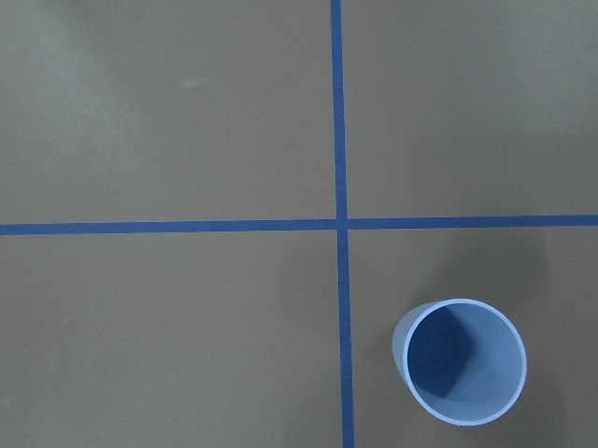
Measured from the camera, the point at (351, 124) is 41 cm away.
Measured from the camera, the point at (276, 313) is 39 cm away.
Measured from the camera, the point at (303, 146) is 41 cm away.
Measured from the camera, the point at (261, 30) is 43 cm away.
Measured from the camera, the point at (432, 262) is 39 cm away.
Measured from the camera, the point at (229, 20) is 43 cm away.
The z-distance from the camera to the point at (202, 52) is 42 cm.
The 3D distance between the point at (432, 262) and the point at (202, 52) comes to 30 cm.
